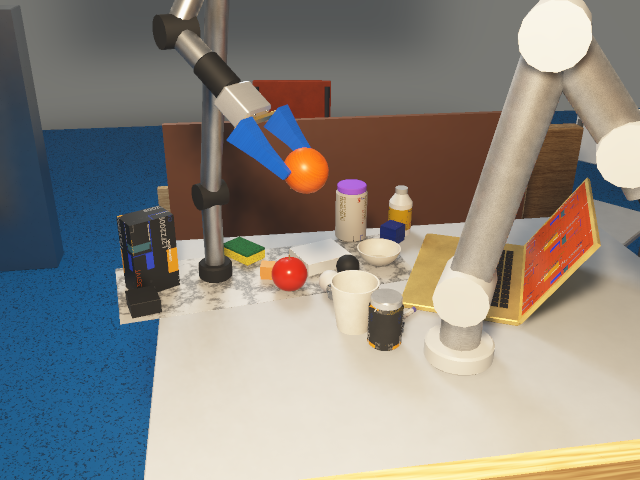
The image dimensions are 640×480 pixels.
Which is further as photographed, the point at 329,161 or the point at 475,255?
the point at 329,161

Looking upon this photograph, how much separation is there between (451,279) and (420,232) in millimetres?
591

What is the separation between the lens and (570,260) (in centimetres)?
121.7

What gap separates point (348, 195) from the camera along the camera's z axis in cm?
154.2

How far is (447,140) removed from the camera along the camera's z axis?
6.518ft

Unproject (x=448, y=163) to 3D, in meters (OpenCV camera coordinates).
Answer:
(0.391, -0.233, 2.020)

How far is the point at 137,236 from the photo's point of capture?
1298 millimetres

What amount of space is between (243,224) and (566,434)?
121.1cm

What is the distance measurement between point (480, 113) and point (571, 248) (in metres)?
0.814

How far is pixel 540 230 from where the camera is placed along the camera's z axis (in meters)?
1.516

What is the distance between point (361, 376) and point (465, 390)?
17.3 centimetres

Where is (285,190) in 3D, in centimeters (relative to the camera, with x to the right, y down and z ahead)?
(-10.2, -14.7, 197.0)

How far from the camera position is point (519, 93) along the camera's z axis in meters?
0.934

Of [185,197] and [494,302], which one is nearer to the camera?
[494,302]

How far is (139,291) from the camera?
1316 millimetres

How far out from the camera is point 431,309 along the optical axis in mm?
1308

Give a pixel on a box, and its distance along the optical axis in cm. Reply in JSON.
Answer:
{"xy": [319, 255], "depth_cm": 147.0}

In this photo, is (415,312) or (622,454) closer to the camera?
(622,454)
